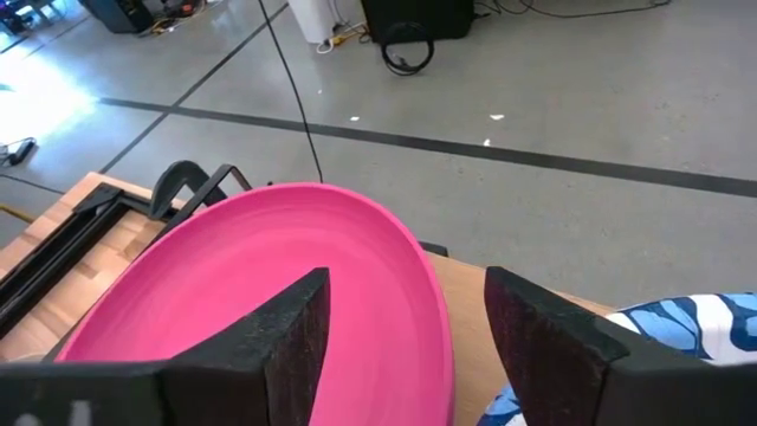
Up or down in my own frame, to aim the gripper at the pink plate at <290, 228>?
down
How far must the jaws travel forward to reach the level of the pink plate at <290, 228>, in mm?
130 millimeters
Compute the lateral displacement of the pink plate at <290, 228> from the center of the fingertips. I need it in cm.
7 centimeters left
